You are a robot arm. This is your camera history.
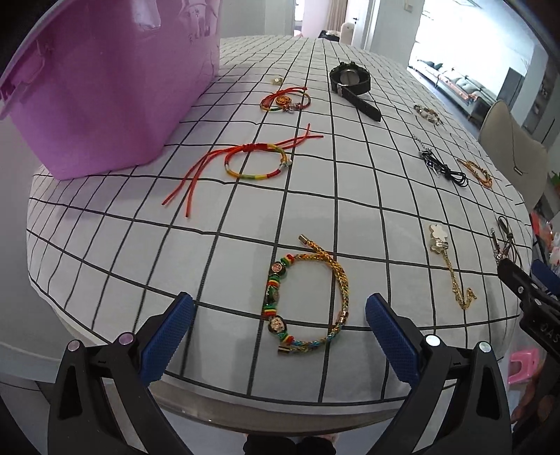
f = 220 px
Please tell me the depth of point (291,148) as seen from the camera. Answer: 7.6 inches
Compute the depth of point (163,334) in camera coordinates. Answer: 2.9 inches
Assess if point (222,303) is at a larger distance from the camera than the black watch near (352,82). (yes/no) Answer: No
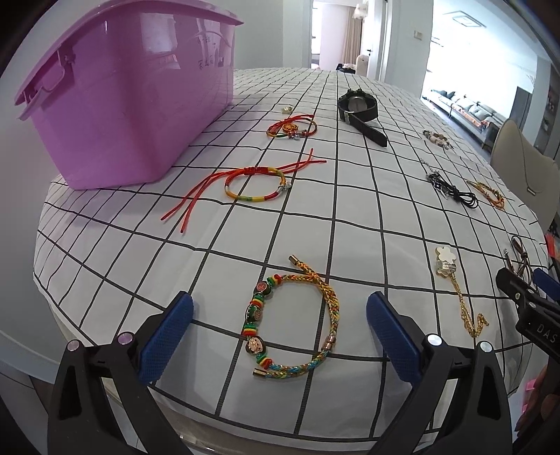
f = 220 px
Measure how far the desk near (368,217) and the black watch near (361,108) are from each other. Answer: 9.9 inches
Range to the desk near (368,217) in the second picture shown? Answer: 6.3 inches
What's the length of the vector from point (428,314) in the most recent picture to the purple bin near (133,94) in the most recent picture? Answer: 10.5 inches
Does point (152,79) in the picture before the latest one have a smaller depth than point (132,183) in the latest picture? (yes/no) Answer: Yes
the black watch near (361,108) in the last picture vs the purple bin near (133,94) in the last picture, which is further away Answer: The black watch
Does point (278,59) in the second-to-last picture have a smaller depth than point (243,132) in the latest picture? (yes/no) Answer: No
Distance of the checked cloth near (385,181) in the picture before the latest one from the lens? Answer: 7.0 inches
